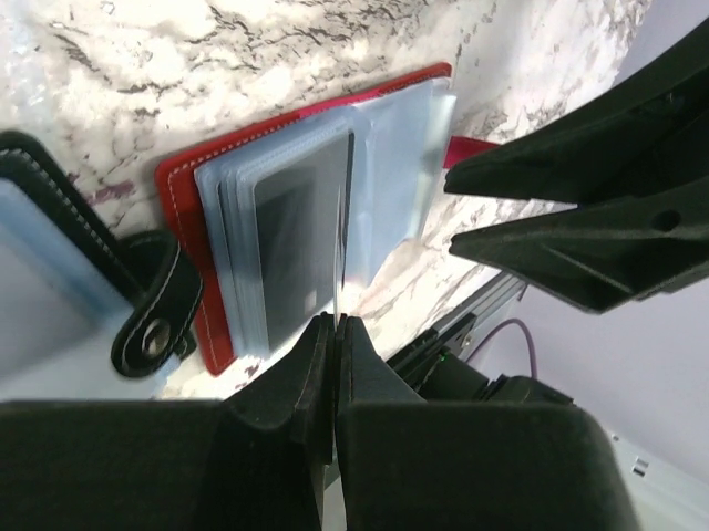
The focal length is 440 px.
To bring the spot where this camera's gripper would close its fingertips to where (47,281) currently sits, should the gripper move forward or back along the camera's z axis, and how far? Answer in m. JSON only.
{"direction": "back", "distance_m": 0.039}

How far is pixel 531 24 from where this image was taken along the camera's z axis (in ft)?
0.888

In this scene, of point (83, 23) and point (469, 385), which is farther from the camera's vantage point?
point (469, 385)

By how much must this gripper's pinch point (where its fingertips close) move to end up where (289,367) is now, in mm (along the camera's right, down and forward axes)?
(-8, 3, -53)

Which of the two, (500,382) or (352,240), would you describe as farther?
(500,382)

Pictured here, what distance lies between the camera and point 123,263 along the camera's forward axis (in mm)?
129

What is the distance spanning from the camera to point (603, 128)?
182mm

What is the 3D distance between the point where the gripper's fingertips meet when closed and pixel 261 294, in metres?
0.036

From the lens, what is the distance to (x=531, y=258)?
0.641 feet

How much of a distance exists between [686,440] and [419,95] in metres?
0.695

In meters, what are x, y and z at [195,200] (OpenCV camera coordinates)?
(-0.051, -0.022, 0.136)

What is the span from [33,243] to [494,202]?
0.359 metres

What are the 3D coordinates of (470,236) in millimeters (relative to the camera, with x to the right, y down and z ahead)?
(49, -15, 189)

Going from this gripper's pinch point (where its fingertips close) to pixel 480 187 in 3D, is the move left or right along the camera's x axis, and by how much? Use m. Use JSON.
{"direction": "right", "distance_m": 0.068}

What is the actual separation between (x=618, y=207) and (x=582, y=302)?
0.055 metres

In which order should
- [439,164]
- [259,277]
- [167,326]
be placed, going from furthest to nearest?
[439,164], [259,277], [167,326]

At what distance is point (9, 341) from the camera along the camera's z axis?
4.35 inches

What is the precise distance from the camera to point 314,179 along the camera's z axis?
15.9 cm

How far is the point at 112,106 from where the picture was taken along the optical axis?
11.1cm

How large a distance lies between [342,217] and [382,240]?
46 mm

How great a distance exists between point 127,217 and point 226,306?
52 millimetres

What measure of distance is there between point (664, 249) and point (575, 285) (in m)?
0.040

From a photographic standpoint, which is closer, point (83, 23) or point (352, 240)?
point (83, 23)

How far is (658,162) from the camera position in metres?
0.190

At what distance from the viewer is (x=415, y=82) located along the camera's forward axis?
0.649 feet

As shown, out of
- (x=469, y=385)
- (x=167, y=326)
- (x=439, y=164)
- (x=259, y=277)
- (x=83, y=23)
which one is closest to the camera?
(x=83, y=23)

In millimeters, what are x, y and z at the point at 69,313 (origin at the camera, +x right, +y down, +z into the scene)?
(-80, 12, 119)
